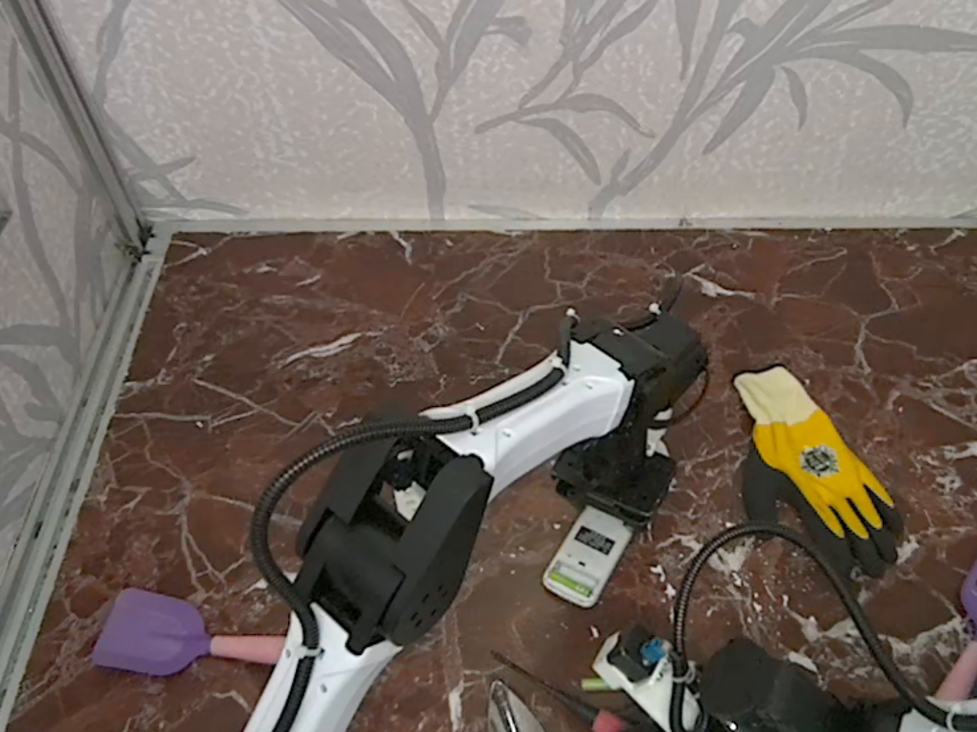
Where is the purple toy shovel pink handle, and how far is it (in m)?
(142, 631), 0.895 m
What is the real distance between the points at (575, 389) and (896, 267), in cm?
66.5
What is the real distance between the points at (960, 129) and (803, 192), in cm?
19.9
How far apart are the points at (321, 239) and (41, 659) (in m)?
0.570
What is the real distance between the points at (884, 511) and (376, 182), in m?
0.719
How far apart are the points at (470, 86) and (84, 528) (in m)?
0.628
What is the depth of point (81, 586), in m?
0.947
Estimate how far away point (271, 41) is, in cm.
108.4
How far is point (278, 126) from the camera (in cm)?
117.7
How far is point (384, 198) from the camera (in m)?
1.264
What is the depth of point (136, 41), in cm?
107.9
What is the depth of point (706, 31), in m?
1.082
